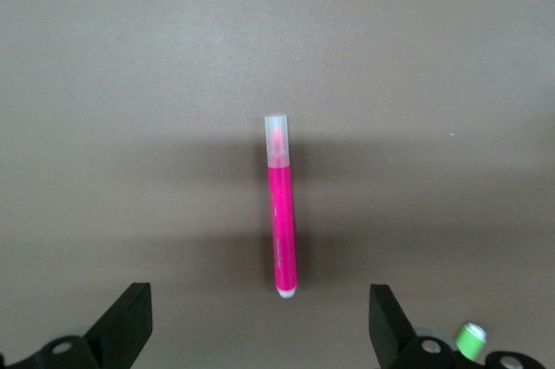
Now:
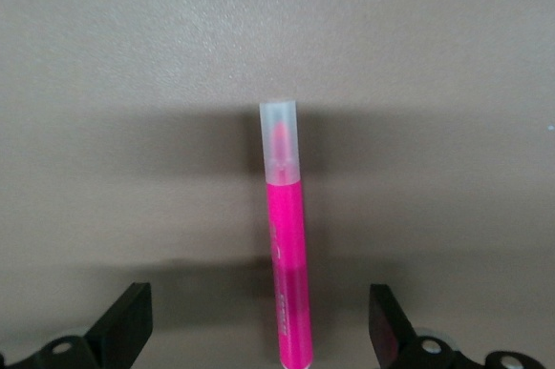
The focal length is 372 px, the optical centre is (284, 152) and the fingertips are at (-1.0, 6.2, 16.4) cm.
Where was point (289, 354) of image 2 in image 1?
[282, 279]
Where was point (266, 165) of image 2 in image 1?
[268, 156]
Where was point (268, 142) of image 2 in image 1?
[270, 141]
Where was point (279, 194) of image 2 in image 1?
[276, 173]
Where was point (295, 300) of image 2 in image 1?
[286, 244]
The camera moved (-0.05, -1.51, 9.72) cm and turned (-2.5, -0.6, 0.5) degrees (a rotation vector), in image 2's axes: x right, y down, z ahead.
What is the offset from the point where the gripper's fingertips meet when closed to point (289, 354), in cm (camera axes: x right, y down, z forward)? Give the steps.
Same point in image 1: (282, 279)
Lens distortion: small
With the camera's turn undone = (282, 279) rotated by (2.5, 0.6, -0.5) degrees = (287, 261)
Disparity in y = 261 − 354 = -93 px
Pixels from centre = 261 − 152 = 109 px
Depth = (focal length × move down − pixels from centre × move ahead) / disparity = (372 × (-1.51) − 109 × 9.72) / (-93) = (-561.72 − 1059.48) / (-93) = -1621.2 / (-93) = 17.4 cm
Right of the camera = (x − centre x) × depth / focal length = (289 − 284) × 17.4 / 372 = 0.2 cm
Down from the camera = (y − centre y) × depth / focal length = (354 − 152) × 17.4 / 372 = 9.4 cm
From the fingertips = (right, down, depth) − fingertips = (0.2, 9.4, 17.4) − (-1.0, 6.2, 16.4) = (1.2, 3.2, 1.0) cm
Would the fingertips close on that exact spot? no
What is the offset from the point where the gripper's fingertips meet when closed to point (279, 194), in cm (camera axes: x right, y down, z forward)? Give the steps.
Same point in image 1: (276, 173)
Lens distortion: small
With the camera's turn undone = (276, 173) rotated by (2.5, 0.6, -0.5) degrees = (280, 157)
Disparity in y = 157 − 194 = -37 px
Pixels from centre = 157 − 152 = 5 px
Depth = (focal length × move down − pixels from centre × move ahead) / disparity = (372 × (-1.51) − 5 × 9.72) / (-37) = (-561.72 − 48.6) / (-37) = -610.32 / (-37) = 16.5 cm
Right of the camera = (x − centre x) × depth / focal length = (279 − 284) × 16.5 / 372 = -0.2 cm
Down from the camera = (y − centre y) × depth / focal length = (194 − 152) × 16.5 / 372 = 1.9 cm
From the fingertips = (right, down, depth) − fingertips = (-0.2, 1.9, 16.5) − (-1.0, 6.2, 16.4) = (0.8, -4.3, 0.1) cm
Would the fingertips close on that exact spot? no
